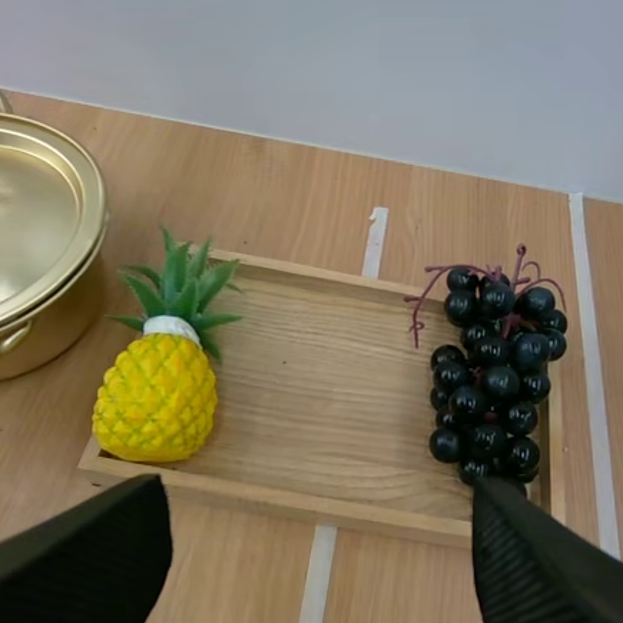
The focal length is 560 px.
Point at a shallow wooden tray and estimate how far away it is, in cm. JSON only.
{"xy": [324, 426], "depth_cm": 33.2}
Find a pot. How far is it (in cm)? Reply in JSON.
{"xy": [12, 189], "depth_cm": 31.3}
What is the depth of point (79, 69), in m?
0.436
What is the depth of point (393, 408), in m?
0.344
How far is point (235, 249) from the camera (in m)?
0.404
